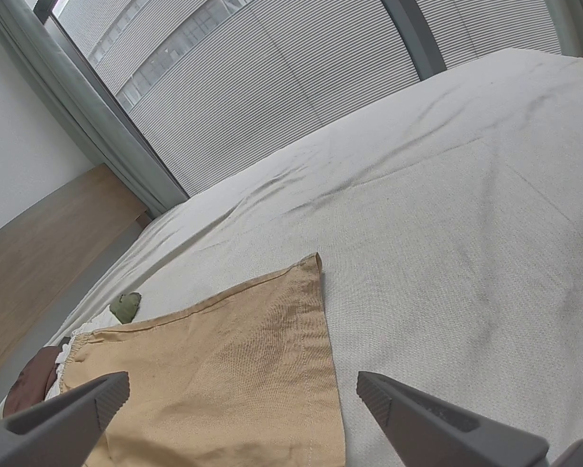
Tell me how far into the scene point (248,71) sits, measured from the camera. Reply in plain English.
Point (248,71) has a depth from the camera of 100.0 cm.
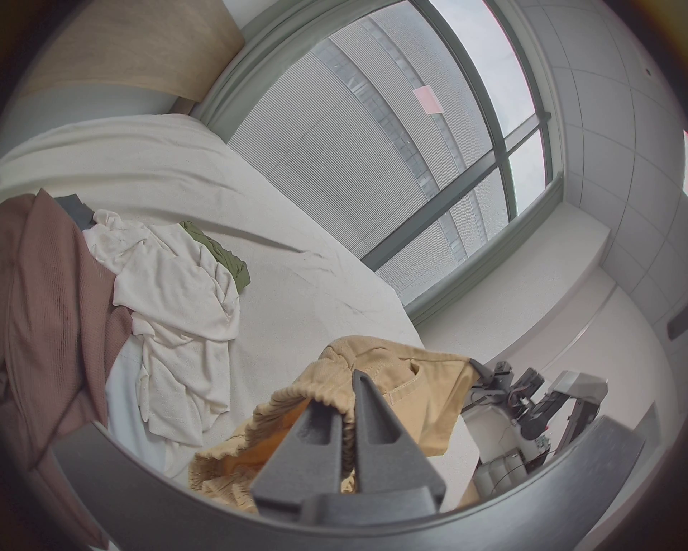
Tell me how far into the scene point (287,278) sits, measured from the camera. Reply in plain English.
Point (287,278) has a depth from the camera of 48.0 cm.
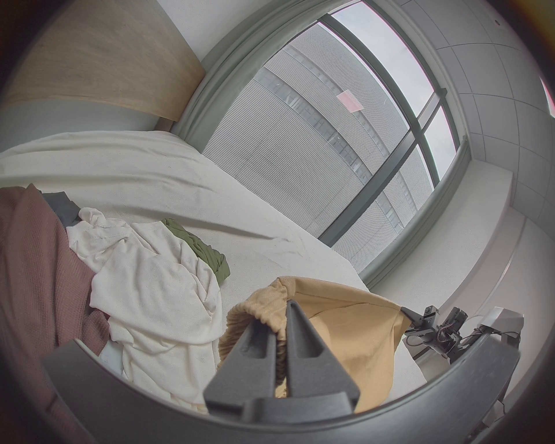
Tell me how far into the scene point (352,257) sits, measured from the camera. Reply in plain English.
Point (352,257) has a depth from the camera of 154.3 cm.
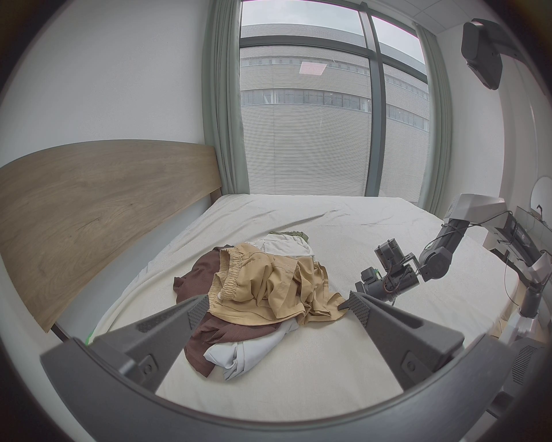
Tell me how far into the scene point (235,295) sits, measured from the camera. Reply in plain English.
Point (235,295) has a depth from the camera of 28.7 cm.
